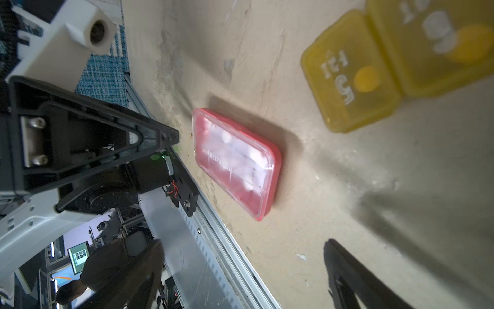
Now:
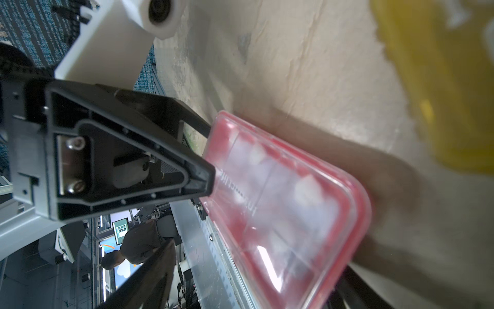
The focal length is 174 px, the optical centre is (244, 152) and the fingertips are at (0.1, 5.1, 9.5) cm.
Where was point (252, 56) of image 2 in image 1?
[235, 75]
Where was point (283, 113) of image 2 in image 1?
[260, 115]
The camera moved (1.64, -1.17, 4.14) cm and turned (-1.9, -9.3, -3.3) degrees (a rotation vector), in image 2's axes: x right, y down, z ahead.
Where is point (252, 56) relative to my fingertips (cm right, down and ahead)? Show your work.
Same point in image 1: (235, 75)
Lens distortion: small
With the camera's turn undone = (235, 75) rotated by (1.9, 9.3, 3.3) degrees = (268, 68)
Shift in x = 268 − 252 = 16 px
Pixels from centre = 268 − 244 = 24 px
Depth = (focal length × move right − pixels from centre × move ahead) ÷ shift = (174 × 1.64 − 24 × 4.14) ÷ 16 = (285.36 − 99.36) ÷ 16 = 186 ÷ 16 = 11.6 cm
Right of the camera ≈ 0.5 cm
Down from the camera ≈ -6.0 cm
From the fingertips = (right, down, depth) − fingertips = (0.5, -6.0, 11.6) − (0.1, 5.1, 9.5) = (0.4, -11.1, 2.1) cm
Between the fingers? no
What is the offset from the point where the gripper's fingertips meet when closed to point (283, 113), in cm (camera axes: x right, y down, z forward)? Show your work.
Same point in image 1: (260, 115)
Lens distortion: small
With the camera's turn undone = (260, 115) rotated by (1.9, 9.3, 3.3) degrees = (292, 110)
Shift in x = 292 − 283 = 9 px, too small to triangulate
Depth by eye ≈ 9.9 cm
Right of the camera = (x − centre x) × depth ÷ focal length = (283 − 244) × 9.9 ÷ 174 = 2.2 cm
Down from the camera = (y − centre y) × depth ÷ focal length = (113 − 152) × 9.9 ÷ 174 = -2.2 cm
From the fingertips = (right, down, depth) − fingertips = (2.2, -2.2, 9.9) − (0.1, 5.1, 9.5) = (2.1, -7.3, 0.4) cm
Between the fingers? no
